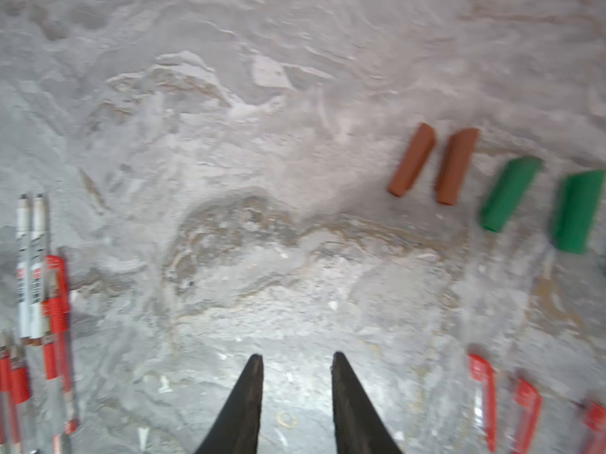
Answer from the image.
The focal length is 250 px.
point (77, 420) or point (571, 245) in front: Point (571, 245).
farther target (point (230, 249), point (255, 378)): Point (230, 249).
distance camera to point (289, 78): 18.6 cm.
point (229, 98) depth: 19.7 cm.
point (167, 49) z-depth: 21.1 cm.
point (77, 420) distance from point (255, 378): 27.6 cm.
